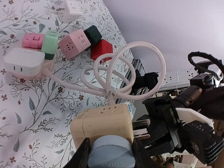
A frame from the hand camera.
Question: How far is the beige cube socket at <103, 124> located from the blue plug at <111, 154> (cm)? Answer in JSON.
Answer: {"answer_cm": 2.8}

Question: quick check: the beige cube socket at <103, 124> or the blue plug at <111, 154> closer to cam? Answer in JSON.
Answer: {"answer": "blue plug"}

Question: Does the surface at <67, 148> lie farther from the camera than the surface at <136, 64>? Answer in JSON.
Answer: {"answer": false}

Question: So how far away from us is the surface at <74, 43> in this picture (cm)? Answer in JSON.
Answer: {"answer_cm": 28.5}

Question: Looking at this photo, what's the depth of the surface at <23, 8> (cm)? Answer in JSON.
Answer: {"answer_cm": 22.1}

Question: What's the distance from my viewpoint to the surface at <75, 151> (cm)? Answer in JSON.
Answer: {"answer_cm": 28.5}

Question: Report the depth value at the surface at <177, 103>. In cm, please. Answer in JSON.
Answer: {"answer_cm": 18.4}

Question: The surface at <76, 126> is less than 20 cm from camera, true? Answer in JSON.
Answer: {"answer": true}

